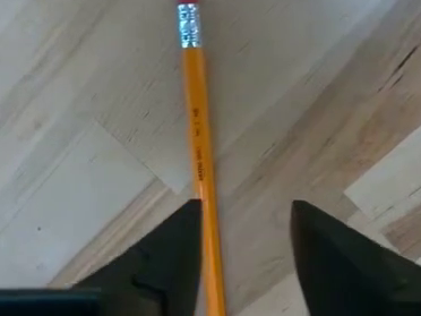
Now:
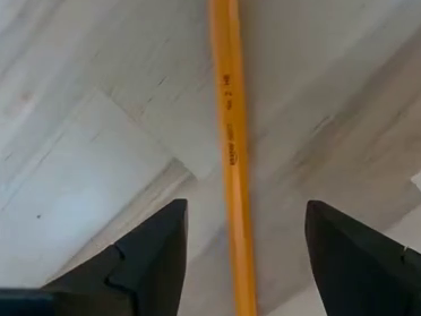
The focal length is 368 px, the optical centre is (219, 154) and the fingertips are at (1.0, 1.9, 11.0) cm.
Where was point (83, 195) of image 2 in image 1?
[79, 209]
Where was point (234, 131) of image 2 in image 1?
[202, 152]
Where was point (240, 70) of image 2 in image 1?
[206, 106]
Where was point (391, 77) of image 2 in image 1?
[319, 113]
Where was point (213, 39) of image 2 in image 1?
[185, 82]
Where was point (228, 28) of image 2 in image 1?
[195, 75]
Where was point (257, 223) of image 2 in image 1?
[222, 232]
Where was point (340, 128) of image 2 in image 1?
[284, 152]
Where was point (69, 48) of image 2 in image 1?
[75, 89]
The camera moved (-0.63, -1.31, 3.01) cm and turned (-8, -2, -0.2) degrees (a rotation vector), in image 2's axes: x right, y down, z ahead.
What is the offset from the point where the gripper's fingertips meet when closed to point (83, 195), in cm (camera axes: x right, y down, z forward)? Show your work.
In image 1: (79, 209)
Lens distortion: small
Without the rotation = (79, 209) rotated by (8, 2, 0.2) degrees = (95, 156)
Disparity in y = 156 - 195 = -39 px
Pixels from centre = 156 - 154 = 2 px
Depth = (focal length * move down - pixels from centre * move ahead) / disparity = (368 * (-1.31) - 2 * 3.01) / (-39) = (-482.08 - 6.02) / (-39) = -488.1 / (-39) = 12.5 cm
Right of the camera = (x - centre x) * depth / focal length = (83 - 219) * 12.5 / 368 = -4.6 cm
Down from the camera = (y - centre y) * depth / focal length = (195 - 154) * 12.5 / 368 = 1.4 cm
From the fingertips = (right, down, depth) - fingertips = (-4.6, 1.4, 12.5) - (1.0, 1.9, 11.0) = (-5.6, -0.5, 1.5) cm
Would the fingertips close on that exact spot? no
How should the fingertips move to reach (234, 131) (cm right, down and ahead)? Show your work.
In image 1: (202, 152)
Lens distortion: small
Without the rotation = (202, 152) rotated by (8, 2, 0.2) degrees = (215, 100)
Disparity in y = 100 - 131 = -31 px
Pixels from centre = 100 - 154 = -54 px
Depth = (focal length * move down - pixels from centre * move ahead) / disparity = (368 * (-1.31) - (-54) * 3.01) / (-31) = (-482.08 - (-162.54)) / (-31) = -319.54 / (-31) = 10.3 cm
Right of the camera = (x - centre x) * depth / focal length = (234 - 219) * 10.3 / 368 = 0.4 cm
Down from the camera = (y - centre y) * depth / focal length = (131 - 154) * 10.3 / 368 = -0.6 cm
From the fingertips = (right, down, depth) - fingertips = (0.4, -0.6, 10.3) - (1.0, 1.9, 11.0) = (-0.6, -2.5, -0.7) cm
Would the fingertips close on that exact spot? no
